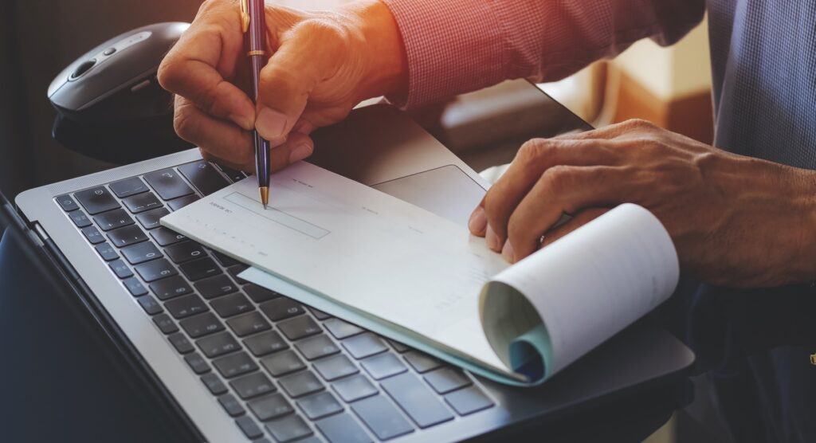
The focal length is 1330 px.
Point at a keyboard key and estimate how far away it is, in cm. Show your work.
Location: (416, 400)
Edges: (386, 378), (445, 421)
Apparent size = √((445 - 386)² + (421 - 378)²) = 73 px
Actual size ≈ 2.9 cm
Depth = focal length · actual size / apparent size = 1330 · 2.9 / 73 = 52.8 cm
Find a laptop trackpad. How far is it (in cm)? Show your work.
Location: (438, 192)
Edges: (372, 185), (480, 198)
Apparent size = √((480 - 372)² + (198 - 185)²) = 109 px
Actual size ≈ 5.3 cm
Depth = focal length · actual size / apparent size = 1330 · 5.3 / 109 = 64.7 cm
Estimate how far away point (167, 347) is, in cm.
55.1
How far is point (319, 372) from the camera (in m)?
0.537
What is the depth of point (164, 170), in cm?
66.8
